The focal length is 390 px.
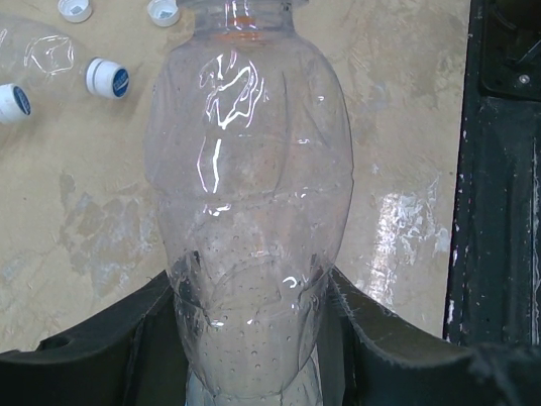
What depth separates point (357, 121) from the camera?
357 mm

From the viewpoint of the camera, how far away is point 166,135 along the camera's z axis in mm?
88

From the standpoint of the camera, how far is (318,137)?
93 millimetres

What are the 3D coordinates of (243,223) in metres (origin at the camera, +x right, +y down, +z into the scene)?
(-0.006, 0.005, 0.086)

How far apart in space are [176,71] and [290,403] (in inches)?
3.30

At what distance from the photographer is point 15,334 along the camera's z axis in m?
0.300

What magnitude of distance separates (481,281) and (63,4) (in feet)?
1.548

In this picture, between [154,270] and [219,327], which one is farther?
[154,270]

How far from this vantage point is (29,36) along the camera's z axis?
1.058 feet

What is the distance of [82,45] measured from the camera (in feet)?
1.100

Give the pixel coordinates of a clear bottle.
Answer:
(244, 176)

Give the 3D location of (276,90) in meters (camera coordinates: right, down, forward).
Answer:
(0.001, -0.025, 0.087)

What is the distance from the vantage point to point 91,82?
32.7cm

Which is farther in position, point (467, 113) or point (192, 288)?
point (467, 113)

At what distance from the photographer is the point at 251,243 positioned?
8.7cm

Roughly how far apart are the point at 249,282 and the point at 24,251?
0.306 meters

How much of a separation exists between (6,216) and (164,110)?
0.315 metres

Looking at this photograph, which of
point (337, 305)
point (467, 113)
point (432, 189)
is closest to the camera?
point (337, 305)
